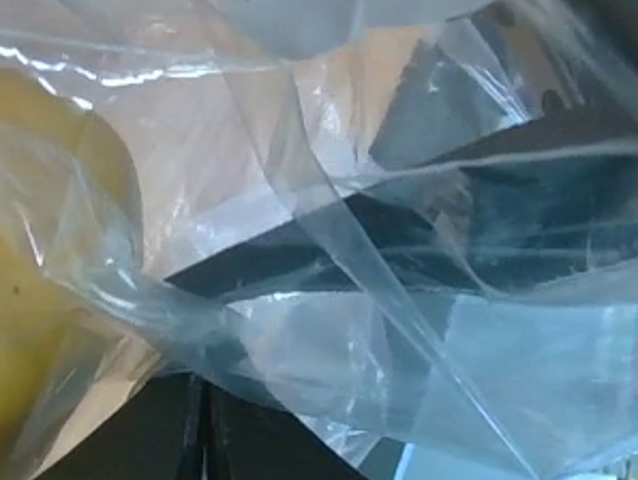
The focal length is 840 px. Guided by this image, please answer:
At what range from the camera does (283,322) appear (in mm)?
116

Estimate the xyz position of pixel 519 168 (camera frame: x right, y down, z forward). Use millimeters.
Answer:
(23, -9, 103)

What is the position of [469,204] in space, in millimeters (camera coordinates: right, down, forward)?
(18, -4, 106)

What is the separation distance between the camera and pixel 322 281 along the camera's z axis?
0.115m

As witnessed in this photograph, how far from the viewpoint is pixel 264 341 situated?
0.117 m

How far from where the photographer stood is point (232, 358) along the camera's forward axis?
11.7cm

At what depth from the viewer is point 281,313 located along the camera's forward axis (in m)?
0.116

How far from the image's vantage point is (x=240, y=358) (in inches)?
4.60

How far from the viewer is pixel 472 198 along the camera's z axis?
0.106m

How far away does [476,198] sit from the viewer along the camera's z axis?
4.16 inches

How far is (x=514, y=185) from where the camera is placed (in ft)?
0.341

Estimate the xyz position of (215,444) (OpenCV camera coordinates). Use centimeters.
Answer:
(-1.2, 2.4, 9.6)
